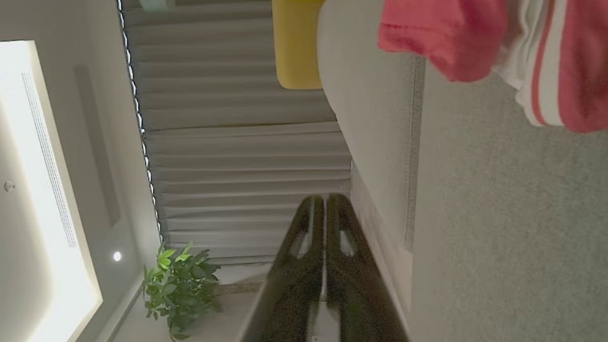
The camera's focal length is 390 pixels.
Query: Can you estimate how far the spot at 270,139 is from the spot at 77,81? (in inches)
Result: 67.1 inches.
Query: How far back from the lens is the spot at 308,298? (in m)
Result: 0.074 meters.
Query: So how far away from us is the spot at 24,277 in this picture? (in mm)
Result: 2820 millimeters.
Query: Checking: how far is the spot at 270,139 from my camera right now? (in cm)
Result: 387.0 centimeters.
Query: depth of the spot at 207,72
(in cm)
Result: 368.1 centimeters.
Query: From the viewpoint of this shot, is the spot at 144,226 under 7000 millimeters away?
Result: Yep.
